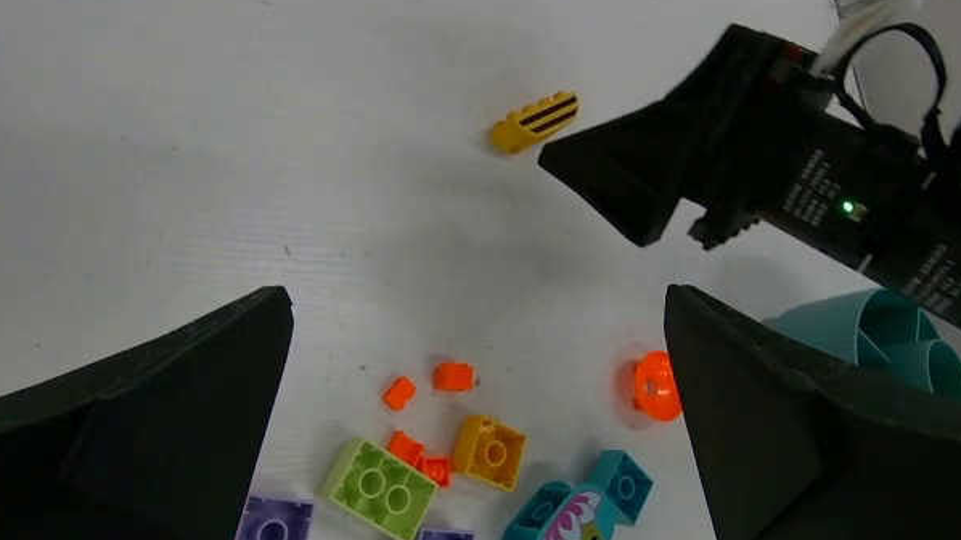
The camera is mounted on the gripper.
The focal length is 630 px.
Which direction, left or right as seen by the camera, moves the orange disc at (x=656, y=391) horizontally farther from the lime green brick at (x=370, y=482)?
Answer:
right
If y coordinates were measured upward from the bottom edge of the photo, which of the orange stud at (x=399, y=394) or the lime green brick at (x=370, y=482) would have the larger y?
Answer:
the orange stud
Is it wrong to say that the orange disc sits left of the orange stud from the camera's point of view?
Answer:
yes
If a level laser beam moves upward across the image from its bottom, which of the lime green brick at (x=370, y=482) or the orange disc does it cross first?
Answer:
the lime green brick
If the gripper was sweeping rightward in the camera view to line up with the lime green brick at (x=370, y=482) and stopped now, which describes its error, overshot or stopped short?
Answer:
overshot
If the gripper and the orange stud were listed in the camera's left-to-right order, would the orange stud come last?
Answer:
no
